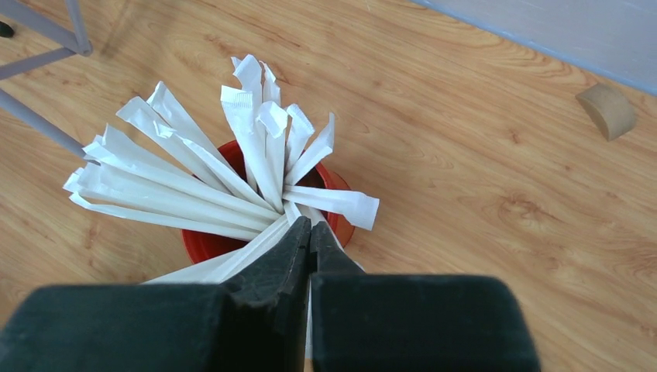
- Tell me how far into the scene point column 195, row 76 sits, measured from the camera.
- That's 40.4 cm.
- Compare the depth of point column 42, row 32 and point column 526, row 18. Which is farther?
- Point column 42, row 32 is the more distant one.
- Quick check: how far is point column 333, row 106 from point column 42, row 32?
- roughly 32.6 cm
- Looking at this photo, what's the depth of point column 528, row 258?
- The camera is 32.1 cm from point column 528, row 258.
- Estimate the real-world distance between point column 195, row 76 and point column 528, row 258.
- Looks like 41.9 cm.
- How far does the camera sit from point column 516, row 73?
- Its depth is about 33.6 cm.
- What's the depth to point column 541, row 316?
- Around 31.5 cm.
